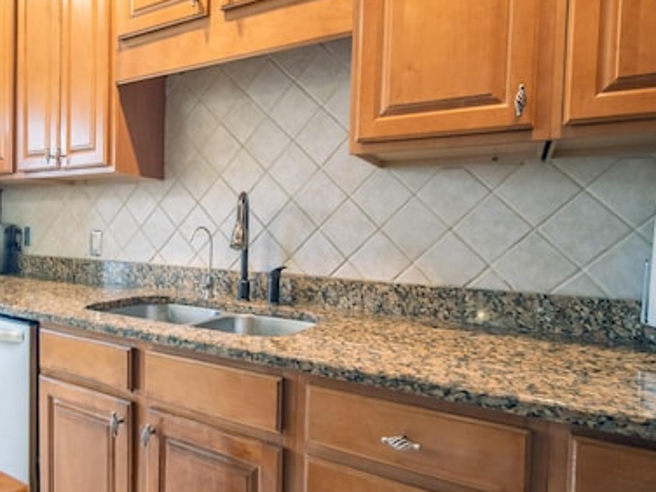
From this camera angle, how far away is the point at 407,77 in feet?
4.24

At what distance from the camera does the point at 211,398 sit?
3.87 feet

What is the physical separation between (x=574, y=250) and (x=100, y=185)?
1.91 m

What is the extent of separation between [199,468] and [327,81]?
131 centimetres

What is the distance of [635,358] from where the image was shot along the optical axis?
1.24 meters

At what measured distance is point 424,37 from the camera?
50.2 inches

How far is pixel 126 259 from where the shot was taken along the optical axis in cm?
210

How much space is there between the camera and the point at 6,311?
1.50m

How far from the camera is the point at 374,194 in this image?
1679 mm

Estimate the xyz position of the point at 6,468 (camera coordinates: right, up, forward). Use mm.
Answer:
(-1134, -788, 1514)

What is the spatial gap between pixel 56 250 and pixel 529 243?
6.93ft

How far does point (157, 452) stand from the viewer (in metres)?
1.26

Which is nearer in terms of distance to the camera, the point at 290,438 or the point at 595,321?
the point at 290,438

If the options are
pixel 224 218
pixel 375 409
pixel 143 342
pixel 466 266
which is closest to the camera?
pixel 375 409

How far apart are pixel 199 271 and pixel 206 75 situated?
2.65 feet

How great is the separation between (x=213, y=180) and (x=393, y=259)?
0.79 meters

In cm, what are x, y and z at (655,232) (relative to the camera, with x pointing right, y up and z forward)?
(75, 3, 130)

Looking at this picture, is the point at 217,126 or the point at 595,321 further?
the point at 217,126

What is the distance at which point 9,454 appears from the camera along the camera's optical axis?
1492mm

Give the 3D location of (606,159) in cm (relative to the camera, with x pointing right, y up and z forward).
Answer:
(72, 23, 146)

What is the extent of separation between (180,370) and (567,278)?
43.2 inches

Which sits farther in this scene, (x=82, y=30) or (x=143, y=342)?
(x=82, y=30)

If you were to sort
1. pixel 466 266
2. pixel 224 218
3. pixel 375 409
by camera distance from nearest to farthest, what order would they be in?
pixel 375 409, pixel 466 266, pixel 224 218
